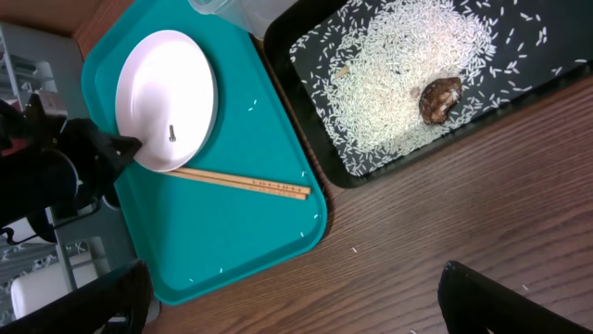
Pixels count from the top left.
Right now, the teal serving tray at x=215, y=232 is 318 millimetres from the gripper tips.
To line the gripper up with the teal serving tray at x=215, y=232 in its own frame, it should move 104 millimetres to the left and 170 millimetres down.
